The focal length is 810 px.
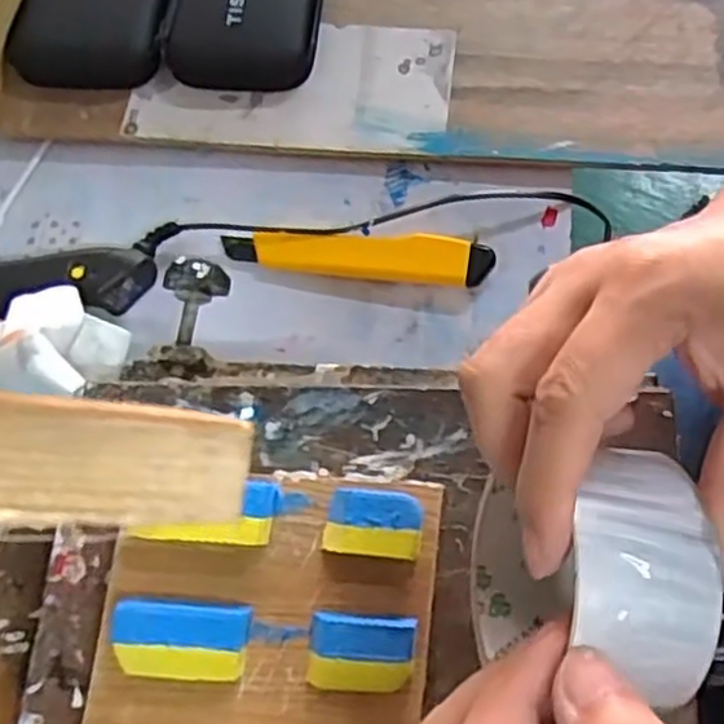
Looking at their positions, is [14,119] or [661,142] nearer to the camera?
[661,142]

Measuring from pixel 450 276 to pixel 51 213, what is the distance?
0.263 metres

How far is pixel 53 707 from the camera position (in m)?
0.386

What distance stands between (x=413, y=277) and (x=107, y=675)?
0.248 m

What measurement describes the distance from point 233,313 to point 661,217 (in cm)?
28.3

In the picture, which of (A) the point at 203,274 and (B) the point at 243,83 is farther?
(B) the point at 243,83

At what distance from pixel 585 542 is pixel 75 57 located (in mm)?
485

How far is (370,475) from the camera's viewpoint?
39.5 cm

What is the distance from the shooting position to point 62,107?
1.819 ft

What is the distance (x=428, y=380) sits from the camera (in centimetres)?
44.5

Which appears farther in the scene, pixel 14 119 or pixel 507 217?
pixel 14 119

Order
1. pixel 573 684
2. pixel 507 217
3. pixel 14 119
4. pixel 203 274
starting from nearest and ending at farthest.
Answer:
1. pixel 573 684
2. pixel 203 274
3. pixel 507 217
4. pixel 14 119

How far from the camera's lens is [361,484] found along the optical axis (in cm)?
38.6

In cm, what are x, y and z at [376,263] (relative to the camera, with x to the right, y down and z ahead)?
(1.0, -6.1, 48.8)

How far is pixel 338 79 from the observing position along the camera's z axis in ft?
1.741

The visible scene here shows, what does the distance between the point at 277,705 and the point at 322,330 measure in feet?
0.689

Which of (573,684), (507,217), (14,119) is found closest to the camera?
(573,684)

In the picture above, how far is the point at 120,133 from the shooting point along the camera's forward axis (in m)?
0.540

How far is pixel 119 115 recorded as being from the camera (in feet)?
1.795

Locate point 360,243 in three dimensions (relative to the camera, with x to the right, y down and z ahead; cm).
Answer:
(0.0, -7.3, 49.6)

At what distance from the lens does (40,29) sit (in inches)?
22.21

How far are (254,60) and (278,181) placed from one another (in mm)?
81

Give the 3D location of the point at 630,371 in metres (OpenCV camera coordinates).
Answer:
(0.077, 0.003, 0.224)
